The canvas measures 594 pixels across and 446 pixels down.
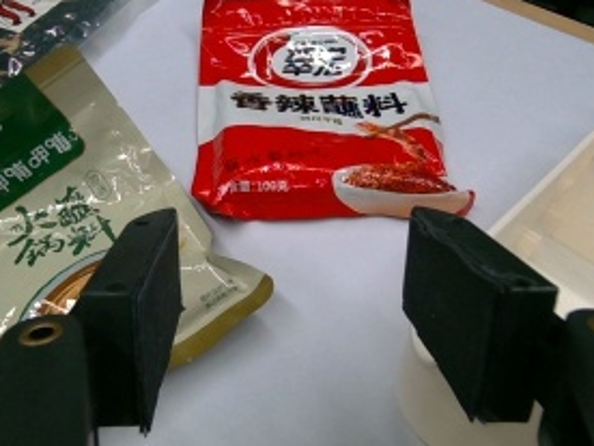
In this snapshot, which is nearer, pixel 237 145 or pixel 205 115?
pixel 237 145

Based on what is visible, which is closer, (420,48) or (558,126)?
(558,126)

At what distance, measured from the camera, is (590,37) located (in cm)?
42.4

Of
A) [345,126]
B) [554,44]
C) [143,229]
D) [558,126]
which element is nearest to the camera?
[143,229]

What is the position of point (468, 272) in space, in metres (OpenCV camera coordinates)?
(0.028, 0.008, 0.079)

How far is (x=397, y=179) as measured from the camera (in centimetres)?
24.6

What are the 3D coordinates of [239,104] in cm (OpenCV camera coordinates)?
(-3.6, -7.3, 28.5)

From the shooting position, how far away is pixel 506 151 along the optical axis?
0.295 meters

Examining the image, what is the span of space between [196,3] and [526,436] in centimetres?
39.2

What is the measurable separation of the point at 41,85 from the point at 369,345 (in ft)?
0.680

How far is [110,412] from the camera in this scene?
7.1cm

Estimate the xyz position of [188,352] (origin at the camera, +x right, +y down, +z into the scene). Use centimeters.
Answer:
(-4.3, 5.0, 18.1)

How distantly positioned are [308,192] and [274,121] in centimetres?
6.0

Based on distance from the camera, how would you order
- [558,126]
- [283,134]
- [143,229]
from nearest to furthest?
[143,229] < [283,134] < [558,126]

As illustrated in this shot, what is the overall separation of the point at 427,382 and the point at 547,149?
0.693 feet

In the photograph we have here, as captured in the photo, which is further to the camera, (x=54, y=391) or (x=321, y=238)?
(x=321, y=238)

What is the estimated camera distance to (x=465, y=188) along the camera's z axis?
272mm

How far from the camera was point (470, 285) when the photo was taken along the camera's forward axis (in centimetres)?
7.9

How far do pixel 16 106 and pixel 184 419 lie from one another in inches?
6.85

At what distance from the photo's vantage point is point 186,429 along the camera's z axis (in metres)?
0.176

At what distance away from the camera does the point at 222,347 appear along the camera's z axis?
199mm

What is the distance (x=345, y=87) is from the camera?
0.318 metres

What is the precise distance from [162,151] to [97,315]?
216 mm
